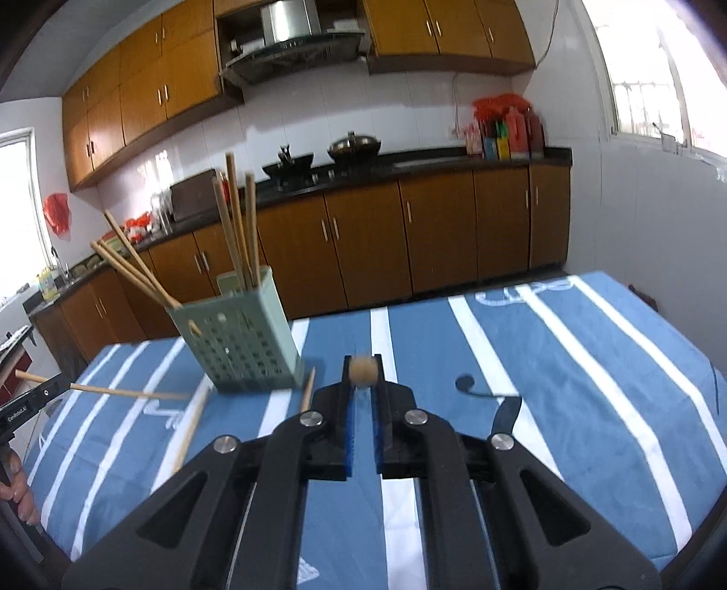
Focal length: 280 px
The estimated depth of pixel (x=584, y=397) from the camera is 22.3 cm.
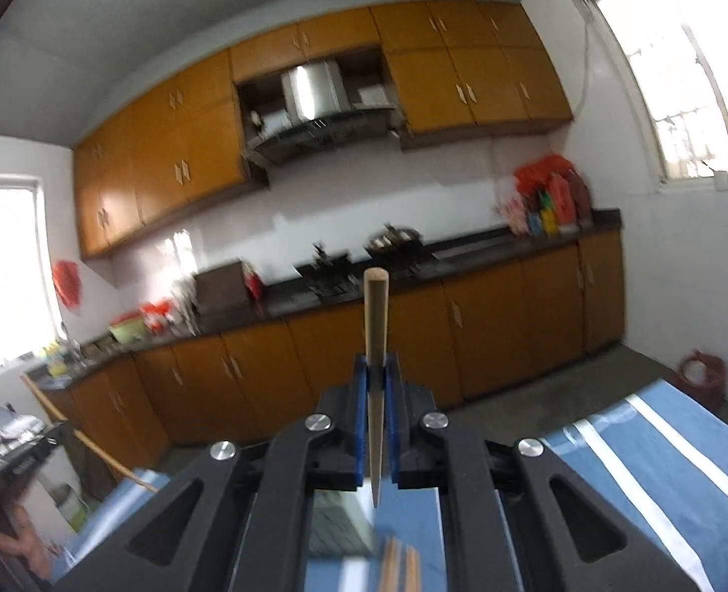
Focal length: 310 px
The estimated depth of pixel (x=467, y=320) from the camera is 144.1 cm.
